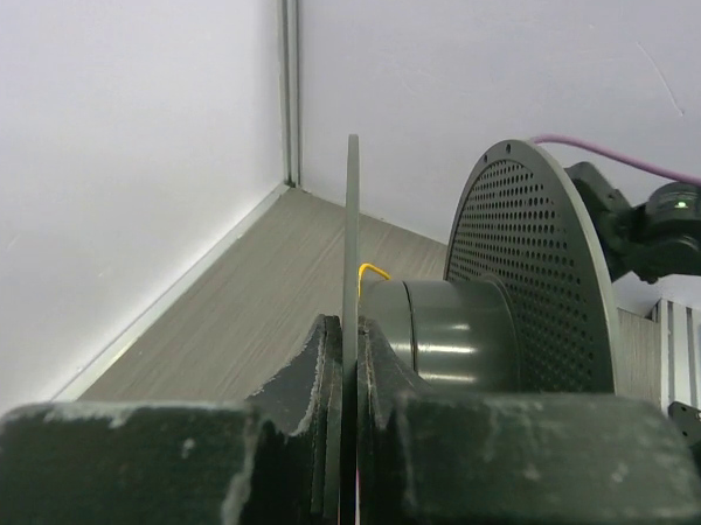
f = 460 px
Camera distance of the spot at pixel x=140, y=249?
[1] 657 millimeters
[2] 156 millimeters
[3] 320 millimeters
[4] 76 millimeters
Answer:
1
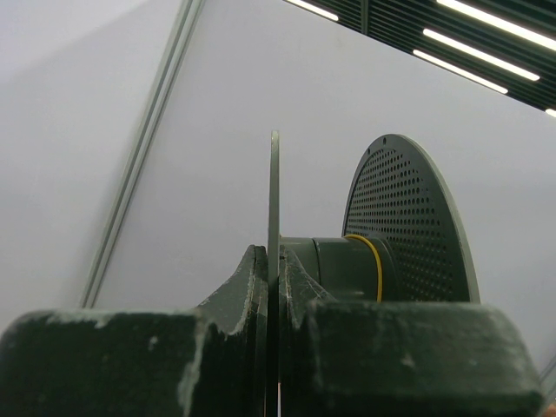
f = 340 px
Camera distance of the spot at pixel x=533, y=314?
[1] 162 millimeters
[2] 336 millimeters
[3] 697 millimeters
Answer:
3
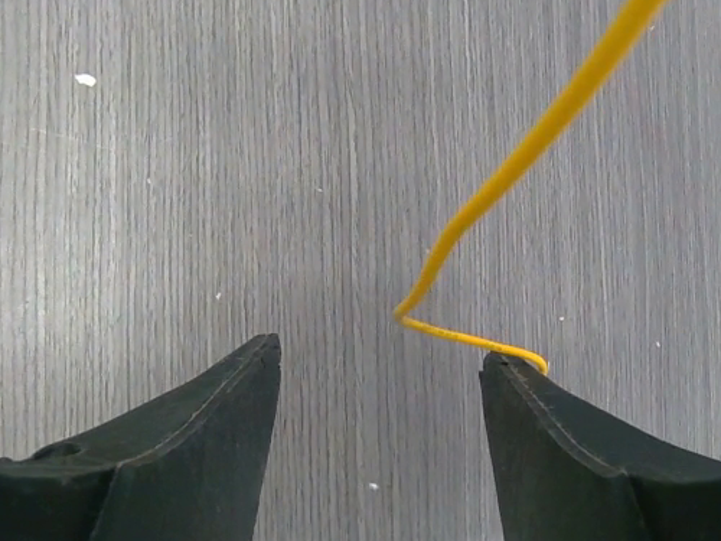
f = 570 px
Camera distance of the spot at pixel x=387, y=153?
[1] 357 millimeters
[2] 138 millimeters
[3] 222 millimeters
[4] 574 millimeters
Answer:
3
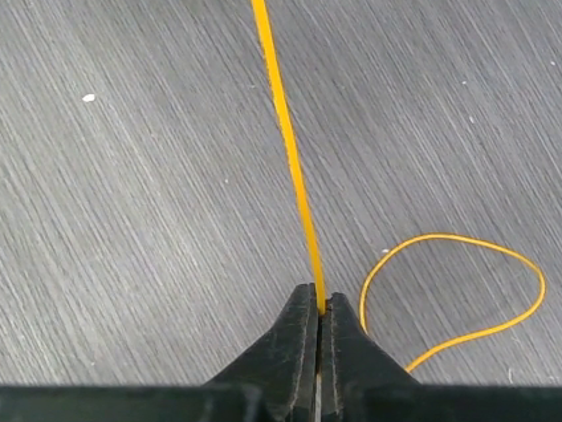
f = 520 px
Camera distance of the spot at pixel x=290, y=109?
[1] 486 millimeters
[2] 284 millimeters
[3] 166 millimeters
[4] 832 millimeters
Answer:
2
